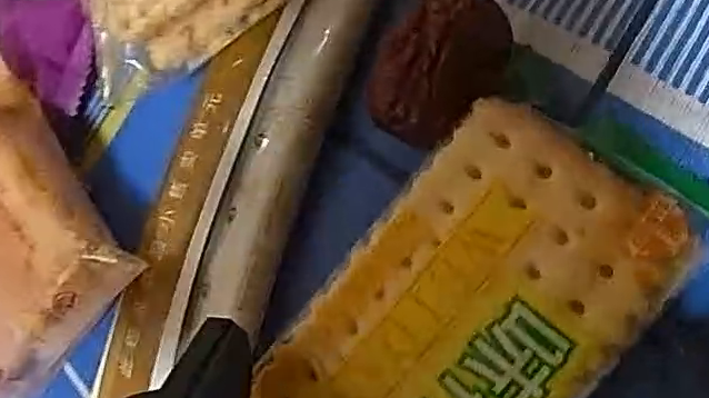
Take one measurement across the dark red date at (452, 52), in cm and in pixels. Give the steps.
Physical size ≈ 3.4 cm
Opposite edges: (374, 125), (501, 7)
Size in pixels = √((501 − 374)² + (125 − 7)²) = 173 px
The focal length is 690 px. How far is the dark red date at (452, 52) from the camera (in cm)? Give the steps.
Depth = focal length × physical size ÷ size in pixels = 690 × 3.4 ÷ 173 = 13.6 cm
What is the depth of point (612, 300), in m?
0.11
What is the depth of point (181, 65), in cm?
15.4
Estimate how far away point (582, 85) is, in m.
0.14
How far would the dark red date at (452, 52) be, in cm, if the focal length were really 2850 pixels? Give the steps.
Depth = focal length × physical size ÷ size in pixels = 2850 × 3.4 ÷ 173 = 56.0 cm
